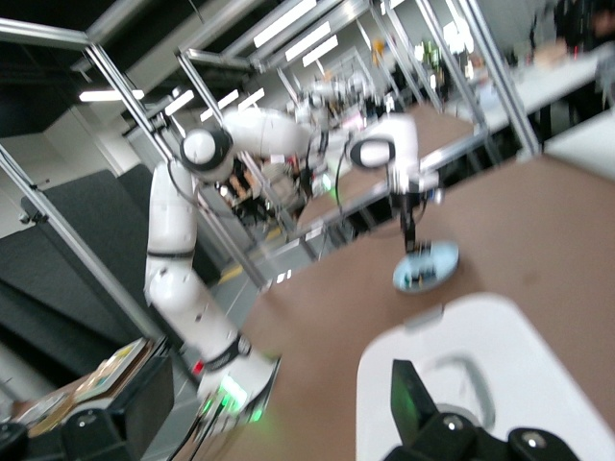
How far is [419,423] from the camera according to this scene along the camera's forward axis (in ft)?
0.38

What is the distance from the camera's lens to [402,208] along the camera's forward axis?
0.90 meters

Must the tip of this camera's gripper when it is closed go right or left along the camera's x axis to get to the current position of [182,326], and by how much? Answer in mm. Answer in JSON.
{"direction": "left", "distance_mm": 281}

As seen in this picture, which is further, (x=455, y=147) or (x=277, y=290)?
(x=455, y=147)

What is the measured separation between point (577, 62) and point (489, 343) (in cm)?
227.7

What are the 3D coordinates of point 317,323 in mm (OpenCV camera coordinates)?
(22, 262, 1073)

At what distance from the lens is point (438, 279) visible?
0.90 metres

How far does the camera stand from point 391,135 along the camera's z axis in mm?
896

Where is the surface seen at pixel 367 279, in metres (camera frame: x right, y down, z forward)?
(0.175, 0.145, 1.132)

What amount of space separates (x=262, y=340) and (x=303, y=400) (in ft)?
1.28

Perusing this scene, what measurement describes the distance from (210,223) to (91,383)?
2.922 feet

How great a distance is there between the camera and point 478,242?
0.96 m

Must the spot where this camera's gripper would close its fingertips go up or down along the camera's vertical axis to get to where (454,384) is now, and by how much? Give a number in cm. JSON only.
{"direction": "down", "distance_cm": 11.7}

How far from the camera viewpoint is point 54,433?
0.10m

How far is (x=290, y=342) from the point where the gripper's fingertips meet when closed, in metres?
0.94

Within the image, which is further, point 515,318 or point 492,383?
point 515,318

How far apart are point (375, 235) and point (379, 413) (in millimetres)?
986

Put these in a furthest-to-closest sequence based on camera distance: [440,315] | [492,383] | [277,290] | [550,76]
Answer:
[550,76], [277,290], [440,315], [492,383]

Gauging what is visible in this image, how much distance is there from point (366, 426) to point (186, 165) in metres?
0.66

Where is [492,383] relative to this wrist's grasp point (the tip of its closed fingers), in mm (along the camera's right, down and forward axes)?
(209, 105, 236)

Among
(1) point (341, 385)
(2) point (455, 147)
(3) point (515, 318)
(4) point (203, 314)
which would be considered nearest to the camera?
(3) point (515, 318)

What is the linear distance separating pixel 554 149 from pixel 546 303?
29.82 inches

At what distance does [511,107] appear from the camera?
1.21 m

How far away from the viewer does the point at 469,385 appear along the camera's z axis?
0.41 metres

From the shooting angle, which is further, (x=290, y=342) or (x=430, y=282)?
(x=290, y=342)

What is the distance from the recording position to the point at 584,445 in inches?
11.92

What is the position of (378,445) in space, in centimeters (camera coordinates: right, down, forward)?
(7.7, 24.0, 41.6)
